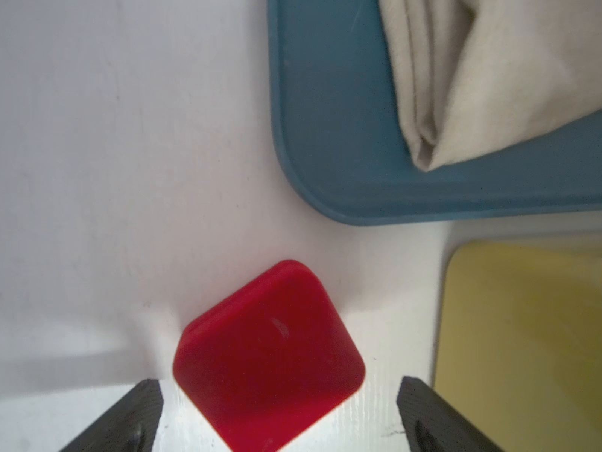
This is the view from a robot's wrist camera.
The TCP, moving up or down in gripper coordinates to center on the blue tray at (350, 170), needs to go 65mm up.
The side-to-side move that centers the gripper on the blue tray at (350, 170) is 35mm to the right.
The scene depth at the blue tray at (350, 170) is 103mm.
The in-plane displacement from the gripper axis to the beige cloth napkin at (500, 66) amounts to 82mm to the right and 99mm up.
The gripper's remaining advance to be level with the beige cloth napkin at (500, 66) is 43mm.
